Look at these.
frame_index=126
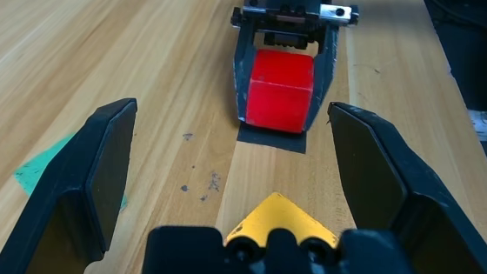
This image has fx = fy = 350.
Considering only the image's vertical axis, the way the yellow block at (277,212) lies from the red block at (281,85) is down.
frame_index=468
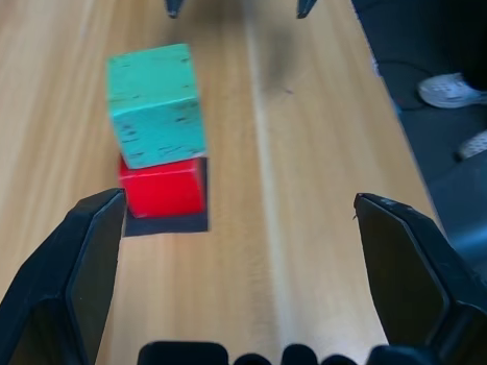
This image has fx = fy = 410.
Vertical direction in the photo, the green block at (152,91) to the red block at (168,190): down.
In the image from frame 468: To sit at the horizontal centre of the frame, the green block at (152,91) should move right.
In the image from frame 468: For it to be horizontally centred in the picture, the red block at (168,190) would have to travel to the right.
